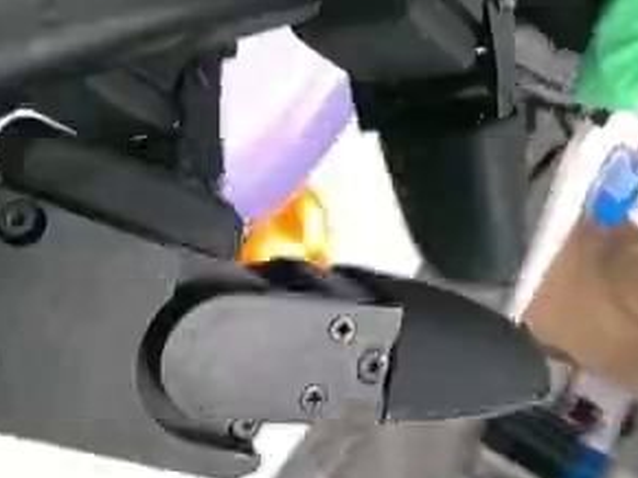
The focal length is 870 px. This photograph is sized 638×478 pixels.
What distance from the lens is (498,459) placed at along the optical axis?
5633 mm

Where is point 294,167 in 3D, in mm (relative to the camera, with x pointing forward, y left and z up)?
(457, 12, 38)

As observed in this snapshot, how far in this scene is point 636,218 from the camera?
140.6 centimetres

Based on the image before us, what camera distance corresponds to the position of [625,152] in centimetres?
130.4

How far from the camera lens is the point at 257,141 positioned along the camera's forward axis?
0.444 metres

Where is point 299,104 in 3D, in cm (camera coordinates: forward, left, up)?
(45.7, 1.0, 7.2)

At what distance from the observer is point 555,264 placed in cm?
144.2

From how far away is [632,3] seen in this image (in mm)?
841

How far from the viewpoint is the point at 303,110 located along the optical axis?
45.9 centimetres

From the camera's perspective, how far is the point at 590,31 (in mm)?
900

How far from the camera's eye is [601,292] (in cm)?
140.3

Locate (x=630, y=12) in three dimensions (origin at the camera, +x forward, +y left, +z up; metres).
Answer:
(0.850, -0.317, 0.232)
